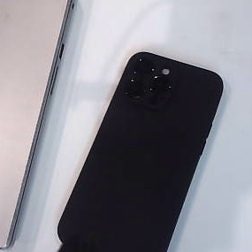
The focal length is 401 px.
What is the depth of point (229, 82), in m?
0.317
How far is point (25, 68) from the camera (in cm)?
33.2
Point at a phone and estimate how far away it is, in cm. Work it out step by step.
Position in the image: (143, 159)
Opposite edges: (92, 146), (190, 181)
Span in the image = √((190 - 92)² + (181 - 146)²) = 104 px
Physical span ≈ 7.8 cm
Depth = focal length × physical span / span in the image = 401 × 7.8 / 104 = 30.1 cm
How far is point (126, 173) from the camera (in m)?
0.299
